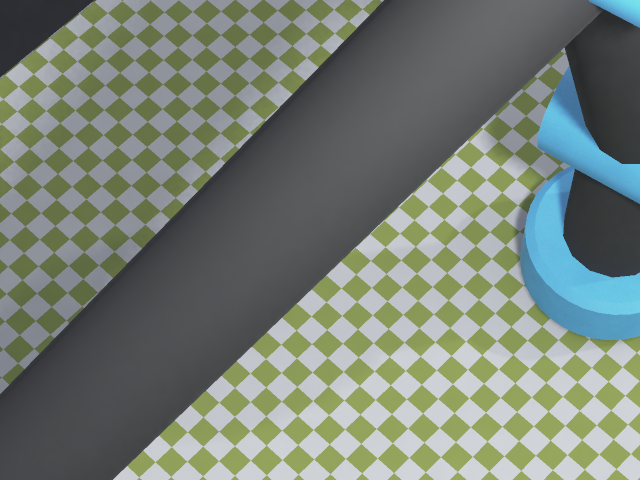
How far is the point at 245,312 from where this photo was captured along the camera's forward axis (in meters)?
0.645

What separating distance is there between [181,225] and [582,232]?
0.311m

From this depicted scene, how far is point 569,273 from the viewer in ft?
3.069

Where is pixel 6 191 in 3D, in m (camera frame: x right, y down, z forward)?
(-0.151, -0.023, 0.995)

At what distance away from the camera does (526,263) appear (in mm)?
955

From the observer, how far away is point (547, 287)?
0.939m

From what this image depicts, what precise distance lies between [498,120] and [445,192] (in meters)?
0.049

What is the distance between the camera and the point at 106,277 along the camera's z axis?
38.33 inches

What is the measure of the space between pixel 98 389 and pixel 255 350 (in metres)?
0.294

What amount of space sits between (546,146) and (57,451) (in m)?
0.278

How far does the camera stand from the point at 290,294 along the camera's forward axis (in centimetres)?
64.6

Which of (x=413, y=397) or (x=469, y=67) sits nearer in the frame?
(x=469, y=67)

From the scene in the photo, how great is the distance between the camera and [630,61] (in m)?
0.681

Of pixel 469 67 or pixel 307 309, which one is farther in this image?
pixel 307 309

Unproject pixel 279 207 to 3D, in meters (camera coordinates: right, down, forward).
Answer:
(-0.012, -0.010, 0.626)

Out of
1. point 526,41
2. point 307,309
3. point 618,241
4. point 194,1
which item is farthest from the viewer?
point 194,1

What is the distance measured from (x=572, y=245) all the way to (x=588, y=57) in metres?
0.251

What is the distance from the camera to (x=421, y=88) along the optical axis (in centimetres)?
60.0

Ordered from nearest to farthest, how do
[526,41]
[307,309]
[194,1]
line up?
1. [526,41]
2. [307,309]
3. [194,1]

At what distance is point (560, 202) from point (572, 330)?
60mm

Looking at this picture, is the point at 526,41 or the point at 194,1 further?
the point at 194,1

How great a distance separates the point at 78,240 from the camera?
0.983 metres

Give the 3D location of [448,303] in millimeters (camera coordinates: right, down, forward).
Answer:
(60, 30, 967)
